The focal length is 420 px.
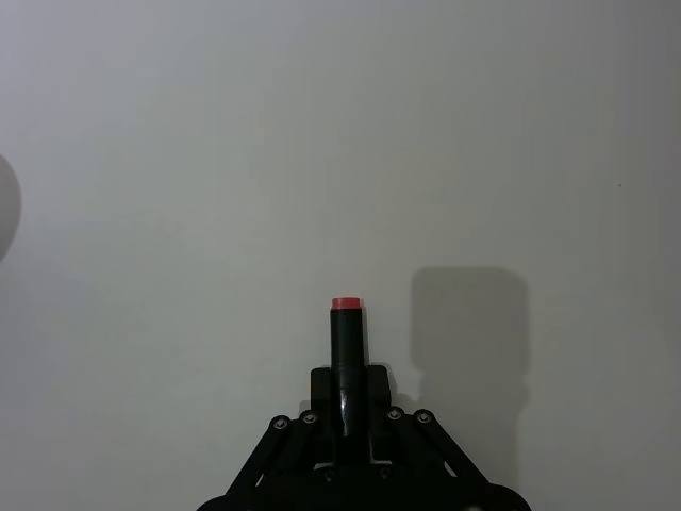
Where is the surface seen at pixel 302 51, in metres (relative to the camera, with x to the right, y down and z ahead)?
(-0.018, -0.103, 0.210)

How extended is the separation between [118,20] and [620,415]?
0.301m

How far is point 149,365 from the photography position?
0.179m

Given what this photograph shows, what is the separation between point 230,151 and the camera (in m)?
0.200

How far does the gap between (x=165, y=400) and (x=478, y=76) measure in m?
0.207

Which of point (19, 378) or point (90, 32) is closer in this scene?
point (19, 378)

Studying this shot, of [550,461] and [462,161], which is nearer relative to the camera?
[550,461]

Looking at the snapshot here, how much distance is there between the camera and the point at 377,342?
17.7 centimetres

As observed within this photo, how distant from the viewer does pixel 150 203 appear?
0.642ft

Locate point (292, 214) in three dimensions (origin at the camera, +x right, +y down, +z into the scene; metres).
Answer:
(-0.021, -0.019, 0.192)

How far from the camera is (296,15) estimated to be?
215mm

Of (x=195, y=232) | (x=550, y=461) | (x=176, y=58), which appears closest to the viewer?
(x=550, y=461)

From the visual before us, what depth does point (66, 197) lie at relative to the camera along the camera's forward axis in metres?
0.197

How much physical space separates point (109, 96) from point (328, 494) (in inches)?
8.21

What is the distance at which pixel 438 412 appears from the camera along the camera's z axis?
0.170 metres

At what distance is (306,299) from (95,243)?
4.02 inches

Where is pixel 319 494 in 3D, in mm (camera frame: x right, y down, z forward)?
(-4, 57, 99)

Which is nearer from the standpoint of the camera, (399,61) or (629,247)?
(629,247)

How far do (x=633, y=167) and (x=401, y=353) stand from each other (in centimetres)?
13.6

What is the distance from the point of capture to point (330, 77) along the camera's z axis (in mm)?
207

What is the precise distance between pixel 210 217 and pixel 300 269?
4.9 centimetres

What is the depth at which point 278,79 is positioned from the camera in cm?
20.8

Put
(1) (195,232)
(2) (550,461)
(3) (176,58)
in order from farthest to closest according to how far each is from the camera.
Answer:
1. (3) (176,58)
2. (1) (195,232)
3. (2) (550,461)
